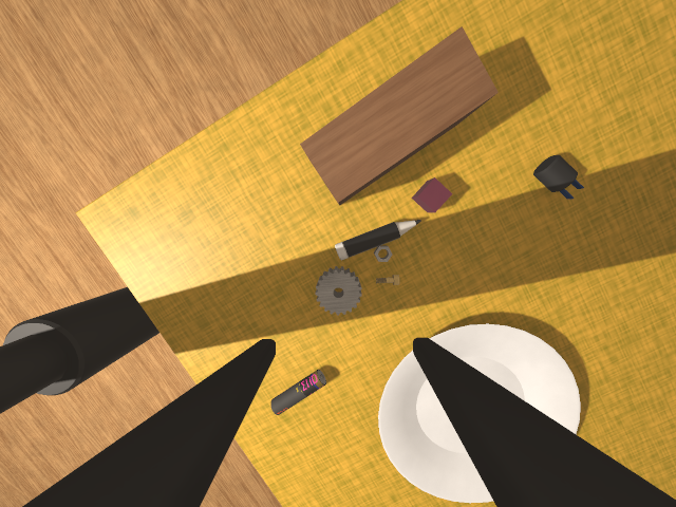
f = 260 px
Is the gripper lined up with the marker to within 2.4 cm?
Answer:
nope
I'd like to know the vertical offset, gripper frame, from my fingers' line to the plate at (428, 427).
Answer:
Approximately 17.5 cm down.
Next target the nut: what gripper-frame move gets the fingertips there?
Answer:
4.7 cm right, 2.8 cm up and 14.9 cm forward to reach the nut.
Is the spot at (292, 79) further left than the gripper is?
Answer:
yep
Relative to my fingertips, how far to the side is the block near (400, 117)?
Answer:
Should be 4.2 cm right.
